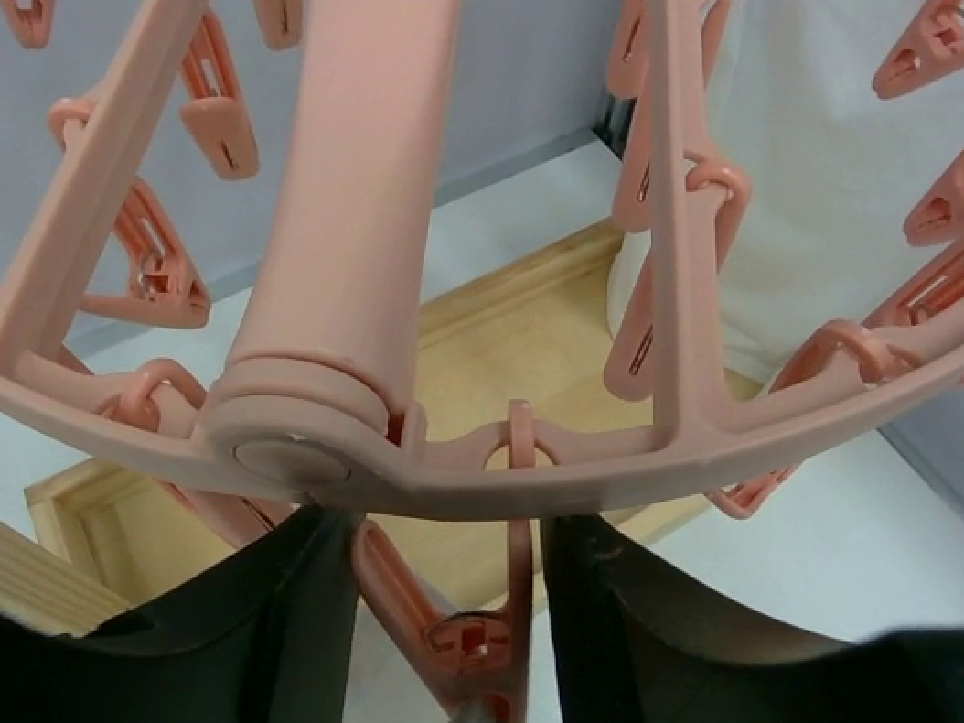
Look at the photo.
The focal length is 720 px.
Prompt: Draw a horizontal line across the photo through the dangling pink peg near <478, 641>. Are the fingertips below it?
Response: no

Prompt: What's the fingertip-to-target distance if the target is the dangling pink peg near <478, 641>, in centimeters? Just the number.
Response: 3.0

